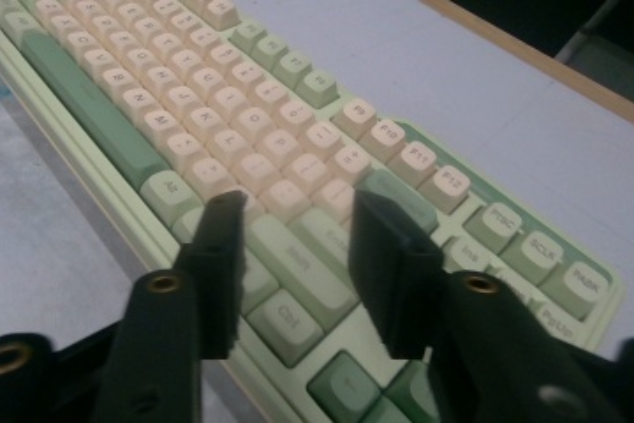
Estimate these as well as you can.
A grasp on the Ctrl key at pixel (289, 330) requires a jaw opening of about 22 mm.
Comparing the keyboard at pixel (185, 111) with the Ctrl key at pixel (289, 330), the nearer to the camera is the Ctrl key.
